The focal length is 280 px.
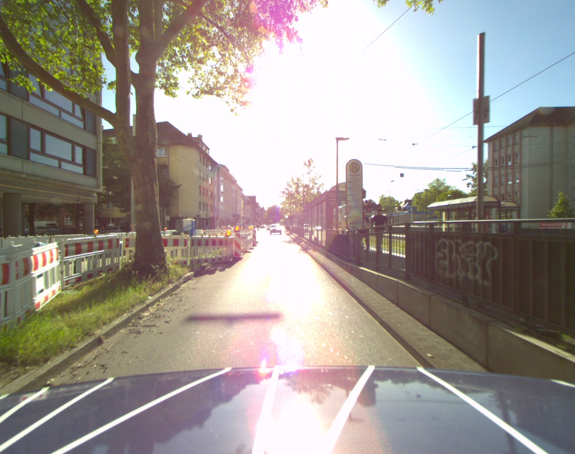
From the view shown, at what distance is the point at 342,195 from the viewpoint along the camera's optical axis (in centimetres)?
1258

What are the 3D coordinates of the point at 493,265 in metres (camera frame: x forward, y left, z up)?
(2.79, -2.00, -0.38)

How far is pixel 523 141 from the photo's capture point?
46.6 m

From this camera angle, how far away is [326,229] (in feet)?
41.2

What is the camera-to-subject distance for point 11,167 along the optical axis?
11948mm

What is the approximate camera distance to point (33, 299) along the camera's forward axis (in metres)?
4.19

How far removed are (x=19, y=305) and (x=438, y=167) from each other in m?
26.6

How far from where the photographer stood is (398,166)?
78.9ft

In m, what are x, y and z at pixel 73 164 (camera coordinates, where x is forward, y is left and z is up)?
(15.83, 12.59, 3.69)

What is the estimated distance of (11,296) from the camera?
3.44m

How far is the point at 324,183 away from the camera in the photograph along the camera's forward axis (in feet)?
86.0

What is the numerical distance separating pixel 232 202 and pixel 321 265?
70005 millimetres

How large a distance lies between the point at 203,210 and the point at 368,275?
45.3 meters

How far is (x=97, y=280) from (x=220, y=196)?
2180 inches

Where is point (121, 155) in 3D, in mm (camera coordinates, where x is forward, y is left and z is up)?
(6127, 3753, 1612)

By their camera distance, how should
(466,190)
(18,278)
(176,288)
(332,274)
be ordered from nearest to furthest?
(18,278), (176,288), (332,274), (466,190)

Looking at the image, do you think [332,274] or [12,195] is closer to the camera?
[332,274]

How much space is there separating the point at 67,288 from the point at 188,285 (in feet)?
8.98

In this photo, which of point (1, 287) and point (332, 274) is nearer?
point (1, 287)

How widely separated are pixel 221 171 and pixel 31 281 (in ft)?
201

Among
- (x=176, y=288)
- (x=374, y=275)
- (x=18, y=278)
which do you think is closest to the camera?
(x=18, y=278)

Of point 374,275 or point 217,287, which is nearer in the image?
point 374,275

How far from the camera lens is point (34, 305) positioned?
423 cm
